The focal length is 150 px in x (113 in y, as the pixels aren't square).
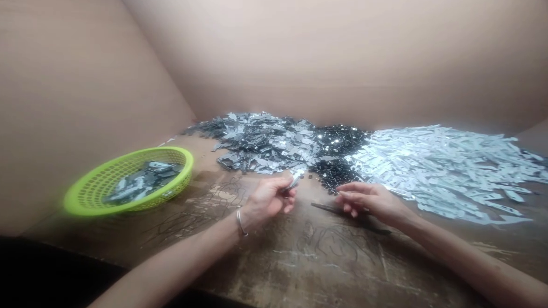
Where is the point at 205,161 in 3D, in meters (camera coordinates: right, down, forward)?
(-0.211, 0.031, 0.471)

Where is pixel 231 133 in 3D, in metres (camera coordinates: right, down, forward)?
(-0.153, -0.101, 0.538)

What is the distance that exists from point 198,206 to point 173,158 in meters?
0.206

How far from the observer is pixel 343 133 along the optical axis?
0.487 metres

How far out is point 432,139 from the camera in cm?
43.8

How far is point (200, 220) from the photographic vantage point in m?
0.321

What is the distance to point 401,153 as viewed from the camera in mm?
384

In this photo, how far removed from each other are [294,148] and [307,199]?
0.190m

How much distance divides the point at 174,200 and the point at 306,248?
12.52 inches

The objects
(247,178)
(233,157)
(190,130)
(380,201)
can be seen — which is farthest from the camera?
(190,130)

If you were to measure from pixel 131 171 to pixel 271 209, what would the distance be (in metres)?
0.425

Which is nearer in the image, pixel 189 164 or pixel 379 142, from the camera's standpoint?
pixel 189 164

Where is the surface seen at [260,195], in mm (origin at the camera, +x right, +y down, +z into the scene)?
(-21, 88, 237)

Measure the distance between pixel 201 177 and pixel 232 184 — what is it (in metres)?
0.098

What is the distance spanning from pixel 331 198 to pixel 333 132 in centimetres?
29.7

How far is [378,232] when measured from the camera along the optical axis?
0.264m

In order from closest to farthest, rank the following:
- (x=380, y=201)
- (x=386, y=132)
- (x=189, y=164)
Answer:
(x=380, y=201)
(x=189, y=164)
(x=386, y=132)

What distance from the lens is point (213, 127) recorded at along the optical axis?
2.019 feet

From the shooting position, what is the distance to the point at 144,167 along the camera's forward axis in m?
0.434

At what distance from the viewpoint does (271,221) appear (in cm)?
30.3

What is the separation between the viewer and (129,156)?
405mm

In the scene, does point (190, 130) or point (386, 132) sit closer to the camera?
point (386, 132)

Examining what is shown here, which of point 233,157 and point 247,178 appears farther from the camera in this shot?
point 233,157
